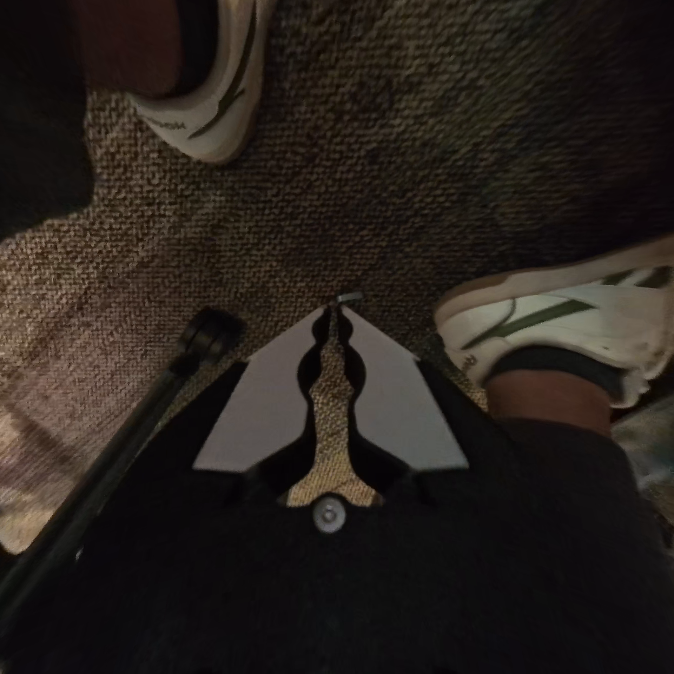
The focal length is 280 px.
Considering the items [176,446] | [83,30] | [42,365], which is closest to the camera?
[176,446]

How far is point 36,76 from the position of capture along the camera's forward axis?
0.119 metres

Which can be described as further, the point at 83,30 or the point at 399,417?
the point at 83,30

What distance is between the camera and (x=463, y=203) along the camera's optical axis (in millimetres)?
271

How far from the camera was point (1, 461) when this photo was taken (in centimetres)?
43.9

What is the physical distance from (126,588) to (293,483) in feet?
0.117

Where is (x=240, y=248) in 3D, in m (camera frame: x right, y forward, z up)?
(-0.096, 0.283, 0.089)

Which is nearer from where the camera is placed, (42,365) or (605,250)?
(605,250)

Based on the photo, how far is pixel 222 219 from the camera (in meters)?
0.275

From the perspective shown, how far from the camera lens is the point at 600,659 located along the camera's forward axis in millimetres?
38

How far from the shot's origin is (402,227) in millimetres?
287

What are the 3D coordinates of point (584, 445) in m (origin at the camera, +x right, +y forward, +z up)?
(0.139, 0.159, -0.061)

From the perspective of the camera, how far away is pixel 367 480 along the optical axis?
0.077m

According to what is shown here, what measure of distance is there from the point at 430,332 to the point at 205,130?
0.284 m

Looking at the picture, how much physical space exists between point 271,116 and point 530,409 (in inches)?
12.77

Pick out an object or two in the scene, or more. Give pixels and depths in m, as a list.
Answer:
- brown carpet [364,182]: 0.276 m

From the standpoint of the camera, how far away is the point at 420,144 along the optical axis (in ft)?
0.836

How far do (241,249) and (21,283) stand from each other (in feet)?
0.863
